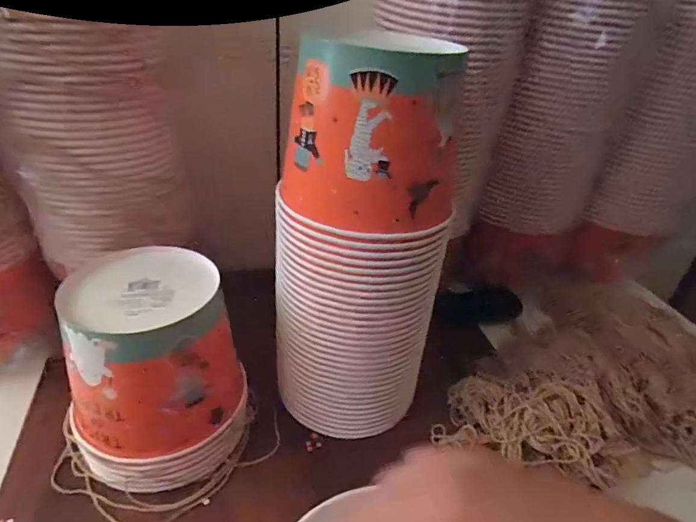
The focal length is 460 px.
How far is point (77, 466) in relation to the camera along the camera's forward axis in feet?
1.445

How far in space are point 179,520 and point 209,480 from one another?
0.130 feet

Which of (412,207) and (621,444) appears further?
(621,444)

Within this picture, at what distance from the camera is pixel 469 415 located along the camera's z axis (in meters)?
0.516

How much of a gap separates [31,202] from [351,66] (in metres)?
0.337

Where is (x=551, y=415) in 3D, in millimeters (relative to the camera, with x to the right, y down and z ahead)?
(210, 160, 476)

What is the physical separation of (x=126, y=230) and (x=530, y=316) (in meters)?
0.541

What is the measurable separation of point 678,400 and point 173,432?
1.802 ft

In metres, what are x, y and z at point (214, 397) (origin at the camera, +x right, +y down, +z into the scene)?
(-0.122, 0.125, 0.421)

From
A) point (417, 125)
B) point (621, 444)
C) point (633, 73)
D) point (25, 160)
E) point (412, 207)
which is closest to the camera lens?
point (417, 125)

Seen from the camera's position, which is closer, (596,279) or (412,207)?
(412,207)

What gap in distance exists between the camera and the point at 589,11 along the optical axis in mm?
478

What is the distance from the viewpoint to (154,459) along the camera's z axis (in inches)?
16.45

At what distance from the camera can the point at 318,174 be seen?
1.184 feet

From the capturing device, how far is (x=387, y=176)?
34.5 centimetres

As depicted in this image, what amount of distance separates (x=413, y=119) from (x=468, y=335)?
0.416 m

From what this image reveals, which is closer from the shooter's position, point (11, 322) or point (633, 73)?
point (11, 322)

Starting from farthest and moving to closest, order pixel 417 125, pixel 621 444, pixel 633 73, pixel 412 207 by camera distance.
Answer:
pixel 633 73 > pixel 621 444 > pixel 412 207 > pixel 417 125

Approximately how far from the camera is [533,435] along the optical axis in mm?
468

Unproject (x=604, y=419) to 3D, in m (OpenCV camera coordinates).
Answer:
(0.265, 0.164, 0.477)

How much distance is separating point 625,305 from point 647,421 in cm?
15.2

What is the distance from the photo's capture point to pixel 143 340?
0.360 m

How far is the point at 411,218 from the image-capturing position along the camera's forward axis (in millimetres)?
368
